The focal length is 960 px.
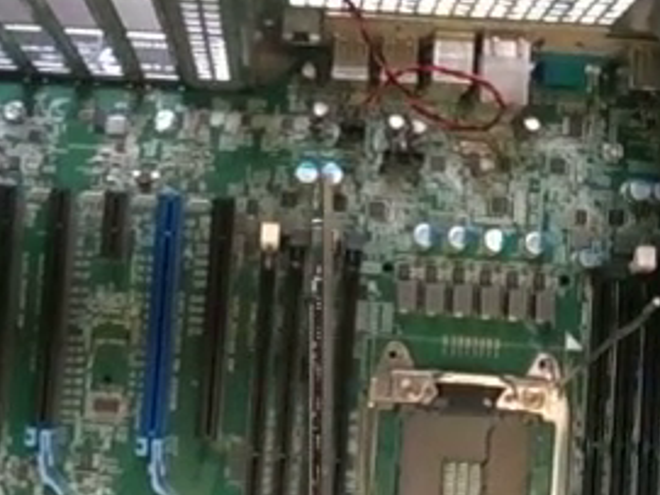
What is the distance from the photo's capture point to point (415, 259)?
14.53 inches

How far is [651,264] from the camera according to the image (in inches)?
13.92

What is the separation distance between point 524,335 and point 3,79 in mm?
223

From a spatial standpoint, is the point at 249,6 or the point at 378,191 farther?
the point at 378,191

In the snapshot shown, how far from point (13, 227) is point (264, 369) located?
0.353 ft

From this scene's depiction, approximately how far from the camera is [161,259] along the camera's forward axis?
0.353 metres

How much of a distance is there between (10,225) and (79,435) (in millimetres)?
83

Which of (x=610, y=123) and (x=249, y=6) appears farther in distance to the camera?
(x=610, y=123)

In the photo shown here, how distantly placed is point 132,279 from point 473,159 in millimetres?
137

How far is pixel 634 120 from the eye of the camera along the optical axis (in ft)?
1.248

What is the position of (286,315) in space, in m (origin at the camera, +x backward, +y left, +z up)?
(-0.361, 0.017, -0.026)

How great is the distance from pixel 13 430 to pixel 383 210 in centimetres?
16.3

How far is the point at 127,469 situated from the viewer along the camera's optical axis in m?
0.352

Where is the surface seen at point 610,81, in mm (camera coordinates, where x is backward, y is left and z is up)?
(-378, -105, 62)

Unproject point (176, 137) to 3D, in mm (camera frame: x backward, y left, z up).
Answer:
(-369, 59, 42)

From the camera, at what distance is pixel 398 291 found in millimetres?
362

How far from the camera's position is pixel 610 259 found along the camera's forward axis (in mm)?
372

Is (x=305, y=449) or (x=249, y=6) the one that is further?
(x=305, y=449)

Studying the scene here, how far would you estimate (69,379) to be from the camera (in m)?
0.355

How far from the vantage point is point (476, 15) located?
1.110 ft

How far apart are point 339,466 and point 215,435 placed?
0.158ft

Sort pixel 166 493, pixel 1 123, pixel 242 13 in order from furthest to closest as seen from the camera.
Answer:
pixel 1 123, pixel 166 493, pixel 242 13

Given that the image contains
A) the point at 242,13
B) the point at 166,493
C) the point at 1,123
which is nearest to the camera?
the point at 242,13
